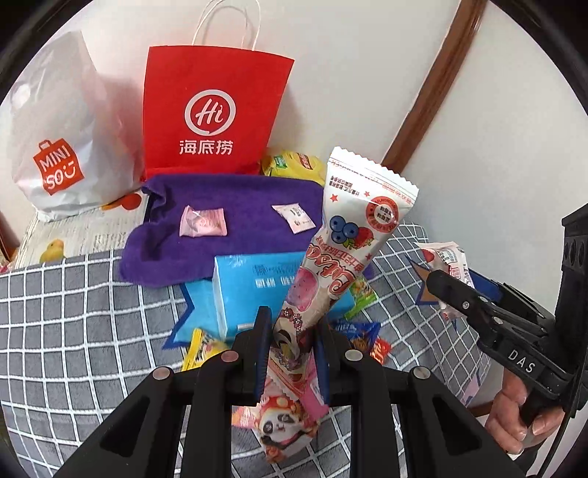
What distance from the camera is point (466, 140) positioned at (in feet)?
1.370

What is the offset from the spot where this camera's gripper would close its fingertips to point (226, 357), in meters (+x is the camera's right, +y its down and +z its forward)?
(-0.023, 0.002, -0.057)

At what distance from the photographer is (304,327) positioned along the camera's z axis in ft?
0.323

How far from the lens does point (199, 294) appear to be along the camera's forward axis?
10.41 inches

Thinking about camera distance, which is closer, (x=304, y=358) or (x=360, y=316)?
(x=304, y=358)

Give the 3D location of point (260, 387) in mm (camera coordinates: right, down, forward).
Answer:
(-10, 46, 69)

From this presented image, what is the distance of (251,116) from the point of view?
322mm

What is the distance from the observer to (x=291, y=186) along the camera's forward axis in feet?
1.463

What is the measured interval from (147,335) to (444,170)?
0.759 m

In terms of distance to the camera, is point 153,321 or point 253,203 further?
point 253,203

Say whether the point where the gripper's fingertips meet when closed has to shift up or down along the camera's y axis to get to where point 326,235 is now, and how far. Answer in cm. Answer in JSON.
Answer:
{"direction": "up", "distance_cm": 4.2}

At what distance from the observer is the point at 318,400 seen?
172 millimetres

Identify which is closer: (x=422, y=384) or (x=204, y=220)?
(x=422, y=384)

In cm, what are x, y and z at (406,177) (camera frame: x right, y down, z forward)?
(38.2, -25.4, 64.0)

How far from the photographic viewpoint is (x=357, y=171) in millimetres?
68

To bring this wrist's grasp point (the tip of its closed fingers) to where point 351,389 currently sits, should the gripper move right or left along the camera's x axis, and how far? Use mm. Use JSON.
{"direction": "right", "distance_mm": 21}

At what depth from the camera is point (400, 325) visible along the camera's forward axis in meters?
0.325

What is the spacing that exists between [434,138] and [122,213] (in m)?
0.799

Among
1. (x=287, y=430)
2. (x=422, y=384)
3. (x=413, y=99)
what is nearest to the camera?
(x=422, y=384)

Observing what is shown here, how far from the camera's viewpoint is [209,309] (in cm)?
25.7

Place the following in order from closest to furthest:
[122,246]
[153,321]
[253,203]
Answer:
[153,321]
[122,246]
[253,203]

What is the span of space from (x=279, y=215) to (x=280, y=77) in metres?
0.245

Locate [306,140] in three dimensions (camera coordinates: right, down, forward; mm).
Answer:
(43, -289, 521)

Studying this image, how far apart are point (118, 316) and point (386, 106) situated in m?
0.741

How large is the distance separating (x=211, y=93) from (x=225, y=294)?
0.295 m

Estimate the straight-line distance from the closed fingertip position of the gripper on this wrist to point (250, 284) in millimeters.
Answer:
108

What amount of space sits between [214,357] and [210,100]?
1.168ft
